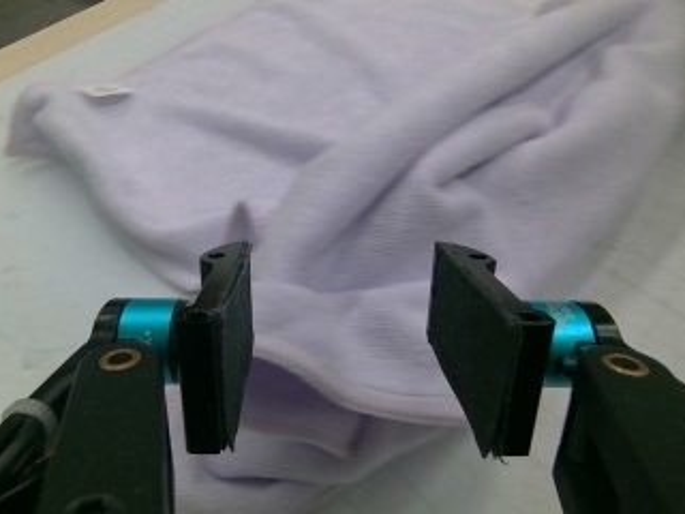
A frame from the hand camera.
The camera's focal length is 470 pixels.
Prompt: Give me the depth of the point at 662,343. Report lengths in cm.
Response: 21.0 centimetres.

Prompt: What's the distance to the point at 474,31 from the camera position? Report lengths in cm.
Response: 34.1 centimetres.

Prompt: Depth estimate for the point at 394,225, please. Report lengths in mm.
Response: 182 millimetres.

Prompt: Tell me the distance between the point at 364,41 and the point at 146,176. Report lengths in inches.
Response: 7.1 inches.

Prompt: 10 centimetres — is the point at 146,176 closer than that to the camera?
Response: No.

